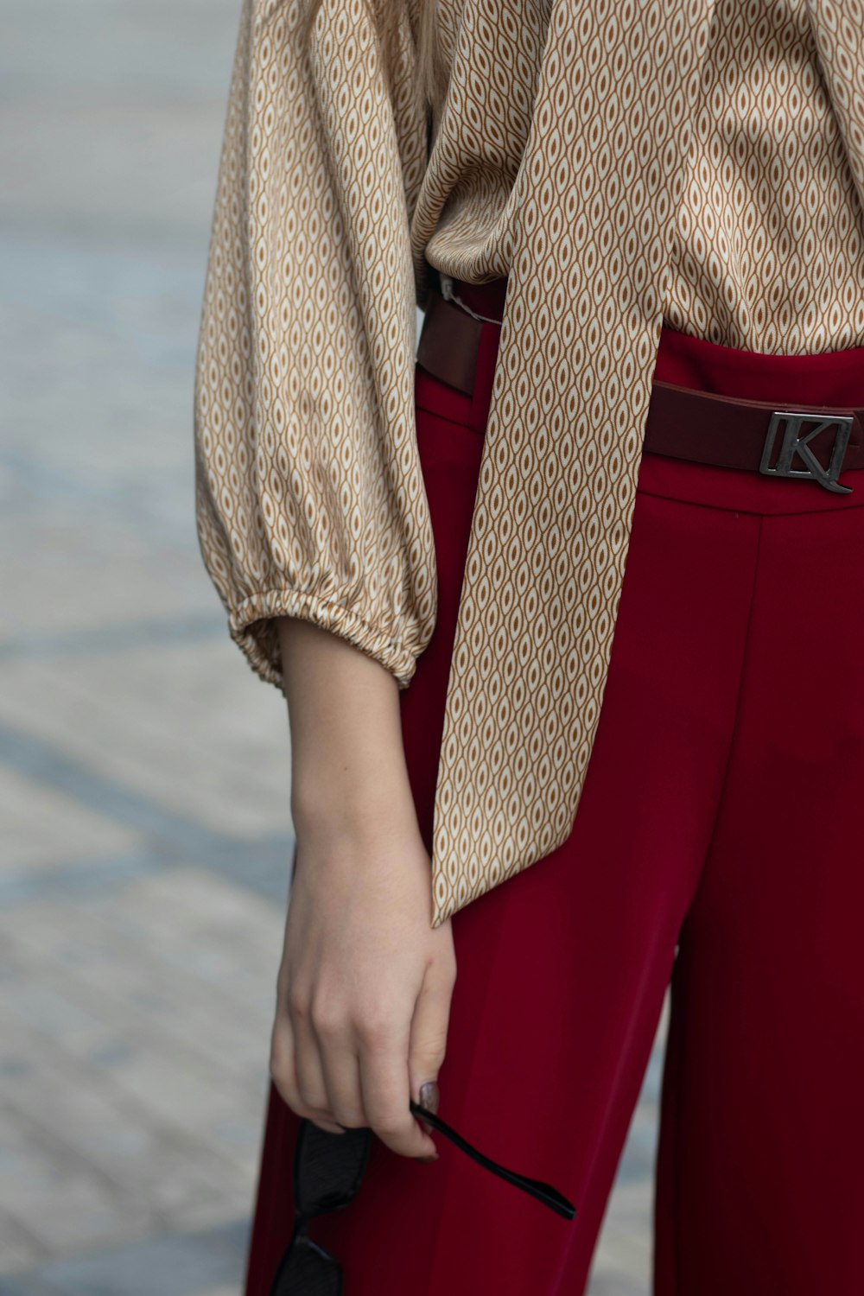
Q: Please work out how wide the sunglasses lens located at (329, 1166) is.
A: Something like 0.05 m.
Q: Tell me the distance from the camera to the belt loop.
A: 1.31 m, roughly.
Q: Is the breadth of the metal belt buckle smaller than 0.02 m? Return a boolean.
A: False
